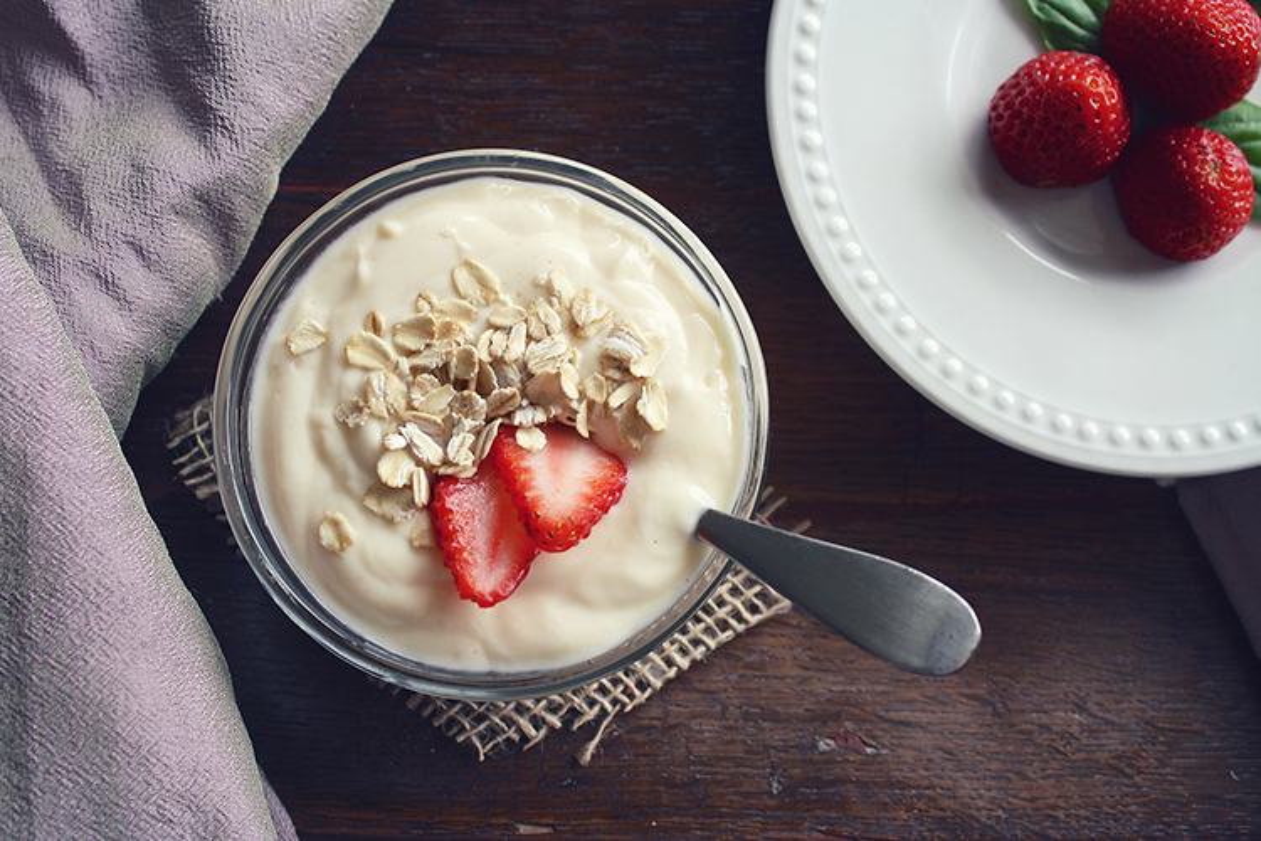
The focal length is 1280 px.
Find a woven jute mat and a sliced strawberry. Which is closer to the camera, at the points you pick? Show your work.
Woven jute mat: pixel (565, 705), depth ≈ 32.9 cm
Sliced strawberry: pixel (481, 537), depth ≈ 27.4 cm
Comparison: 27.4 < 32.9
Answer: sliced strawberry
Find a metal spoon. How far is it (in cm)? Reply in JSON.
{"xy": [854, 594], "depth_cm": 25.4}
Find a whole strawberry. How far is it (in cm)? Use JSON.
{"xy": [1060, 120], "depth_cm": 30.6}
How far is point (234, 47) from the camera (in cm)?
30.2
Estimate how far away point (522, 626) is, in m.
0.28
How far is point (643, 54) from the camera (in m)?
0.33
